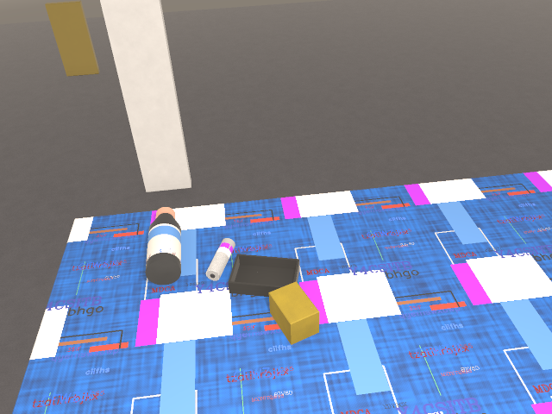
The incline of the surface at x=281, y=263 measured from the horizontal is 87°.
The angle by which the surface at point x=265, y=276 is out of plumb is 90°.
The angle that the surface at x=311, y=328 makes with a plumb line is 0°.
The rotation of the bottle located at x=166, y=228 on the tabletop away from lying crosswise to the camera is 81°.
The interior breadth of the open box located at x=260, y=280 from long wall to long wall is 2 inches.
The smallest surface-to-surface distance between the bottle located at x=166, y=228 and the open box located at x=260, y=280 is 3 inches.
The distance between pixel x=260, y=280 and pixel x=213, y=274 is 3 inches.
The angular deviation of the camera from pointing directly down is 53°.
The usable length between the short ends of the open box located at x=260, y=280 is 3 inches.
